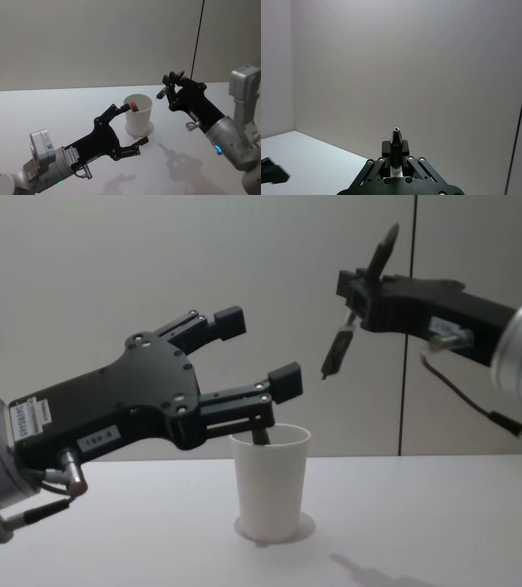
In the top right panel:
Which lies at a shorter distance from the camera: the spot at column 304, row 63 or the grey wall near column 384, row 61? Reply in plain English.
That's the grey wall near column 384, row 61.

does the spot at column 361, row 160 sit closer to the lens than the spot at column 486, row 86 does
(Y/N)
N

Determine whether the spot at column 333, row 174 or the spot at column 319, row 32 is closer to the camera. Reply in plain English.
The spot at column 333, row 174.

Camera-to-spot at column 311, row 169 range? In cm, please. Reply in plain English.
I'd estimate 54.9 centimeters.

Camera-to-spot at column 410, row 90 range? In cm, please. Reply in plain English.
Roughly 53.5 centimeters.

Straight-line distance, the spot at column 311, row 169 to the spot at column 319, row 32? In cm, please. Reply in plain English.
Roughly 54.4 centimeters.

Straight-line distance, the spot at column 304, row 63 to the grey wall near column 384, row 61? In cm, please. Reply in plain English.
Roughly 42.2 centimeters.

